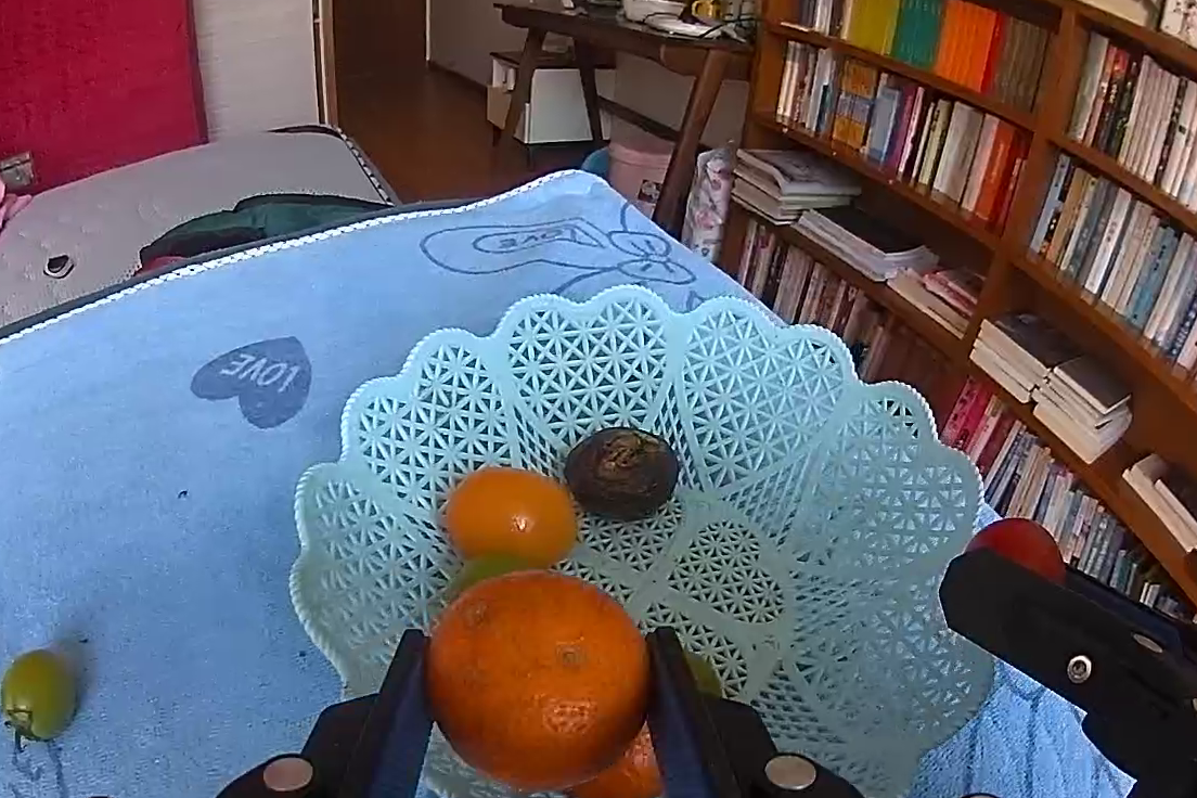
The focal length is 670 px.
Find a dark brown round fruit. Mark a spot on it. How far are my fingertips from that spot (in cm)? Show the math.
Where the fingertips would meet: pixel (537, 651), depth ≈ 13.1 cm
Dark brown round fruit: pixel (622, 472), depth ≈ 23.5 cm
Ahead = object depth − fingertip depth = 23.5 − 13.1 = 10.4 cm
Right of the fingertips ≈ 3.0 cm
Down from the fingertips ≈ -3.6 cm
Distance = √(ahead² + right² + down²) = √(10.4² + 3.0² + (-3.6)²) = 11.4 cm
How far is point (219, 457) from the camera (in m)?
0.268
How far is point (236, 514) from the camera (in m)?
0.247
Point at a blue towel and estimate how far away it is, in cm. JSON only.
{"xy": [113, 499], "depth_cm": 24.7}
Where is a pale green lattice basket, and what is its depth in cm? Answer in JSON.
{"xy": [763, 412], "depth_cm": 25.7}
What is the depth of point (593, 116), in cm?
251.7
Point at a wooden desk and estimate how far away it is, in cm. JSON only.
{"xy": [633, 43], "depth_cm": 146.9}
